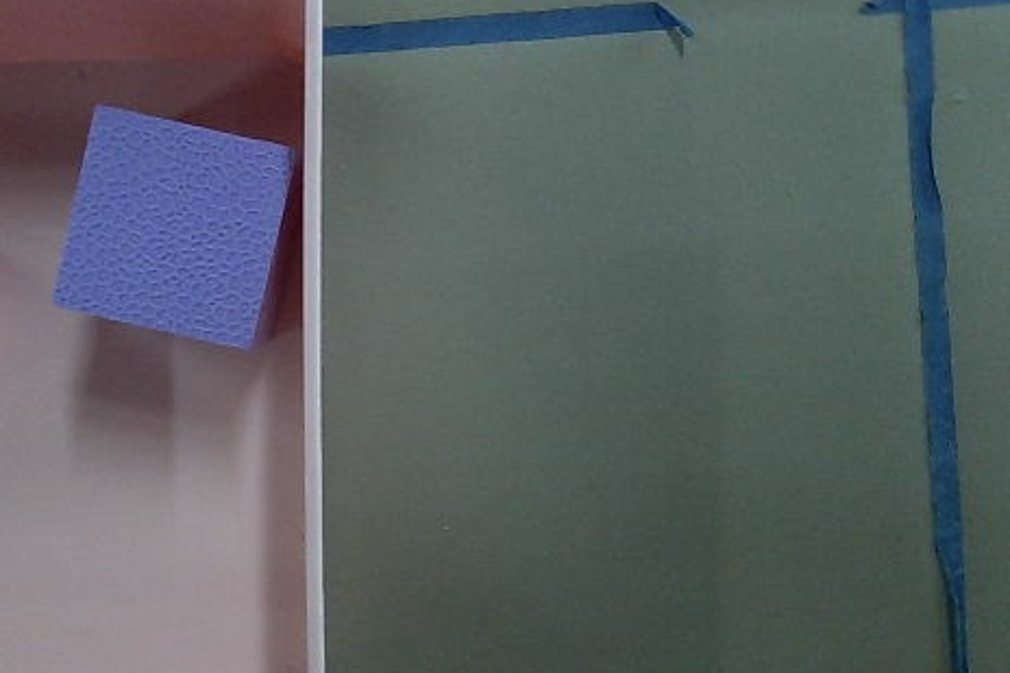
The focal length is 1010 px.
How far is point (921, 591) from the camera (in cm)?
35.2
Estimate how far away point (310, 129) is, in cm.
25.5
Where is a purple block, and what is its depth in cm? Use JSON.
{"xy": [179, 203], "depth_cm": 29.6}
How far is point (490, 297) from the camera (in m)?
0.355
